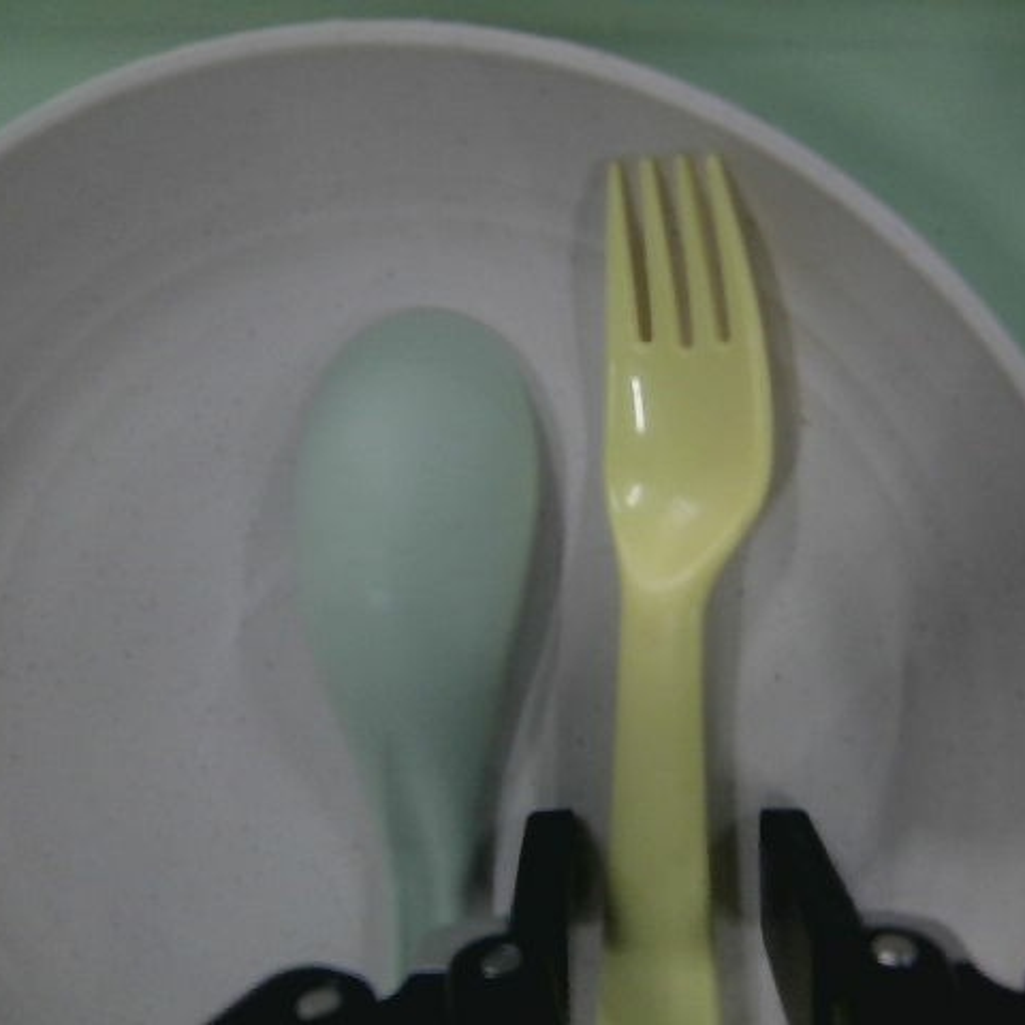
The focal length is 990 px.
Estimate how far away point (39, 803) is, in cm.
16.6
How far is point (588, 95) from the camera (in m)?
0.120
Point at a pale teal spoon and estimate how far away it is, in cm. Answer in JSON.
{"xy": [417, 554], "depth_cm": 14.5}
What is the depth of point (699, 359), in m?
0.138
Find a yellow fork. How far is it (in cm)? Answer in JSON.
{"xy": [682, 494], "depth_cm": 14.0}
